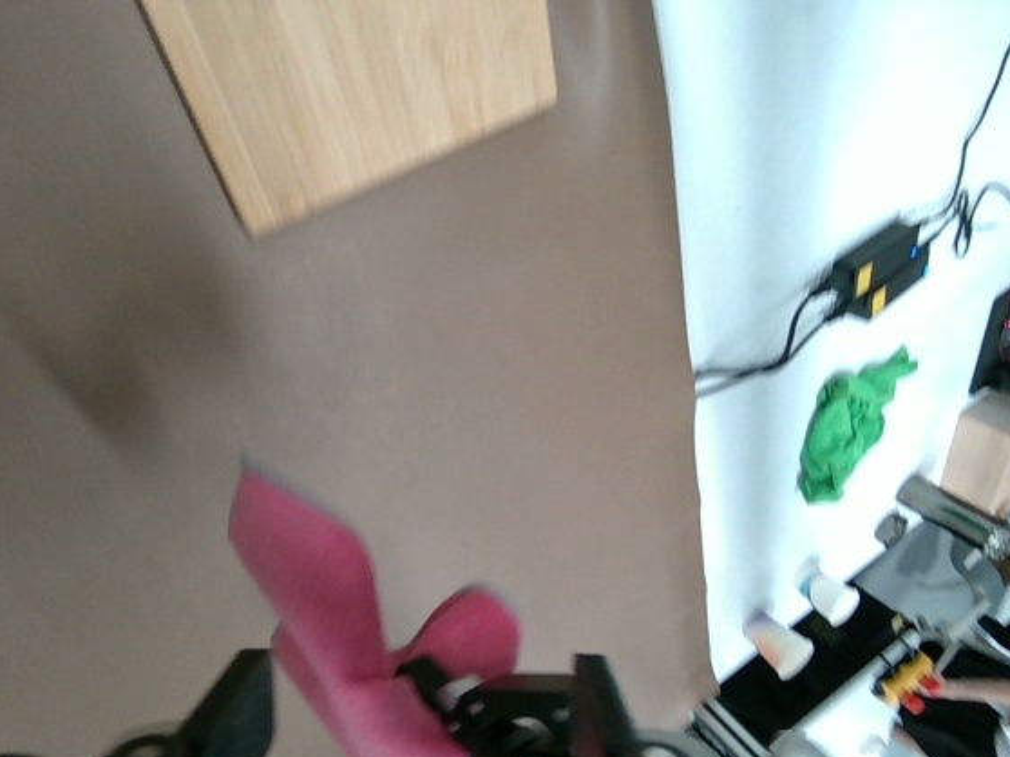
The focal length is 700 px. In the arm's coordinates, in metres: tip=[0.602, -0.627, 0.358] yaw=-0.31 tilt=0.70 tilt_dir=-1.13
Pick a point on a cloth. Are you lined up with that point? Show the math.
Cloth: at (326, 627)
Going straight down, the gripper lands at: (291, 496)
Offset right in the image ≈ -0.004 m
Offset up in the image ≈ -0.029 m
Image right, in the arm's axes = (cos(yaw), sin(yaw)) = (cos(-0.31), sin(-0.31)) = (0.952, -0.305)
Image up, in the arm's axes = (-sin(yaw), cos(yaw)) = (0.305, 0.952)
Move = offset right * image right + offset up * image up = -0.004 * (0.952, -0.305) + (-0.029) * (0.305, 0.952) = (-0.013, -0.026) m
Target = tip + move = (0.602, -0.627) + (-0.013, -0.026) = (0.589, -0.653) m
Length of the move = sqrt((-0.013)^2 + (-0.026)^2) = 0.029 m
Lined up (within 0.02 m)? 0.029 >= 0.02, so no
